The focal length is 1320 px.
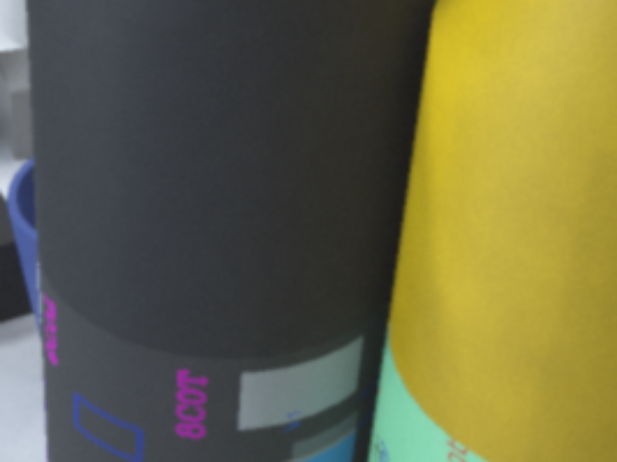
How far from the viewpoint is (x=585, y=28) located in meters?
0.216

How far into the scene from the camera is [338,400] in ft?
0.999

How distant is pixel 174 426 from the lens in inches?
11.62

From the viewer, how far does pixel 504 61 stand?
0.225 metres
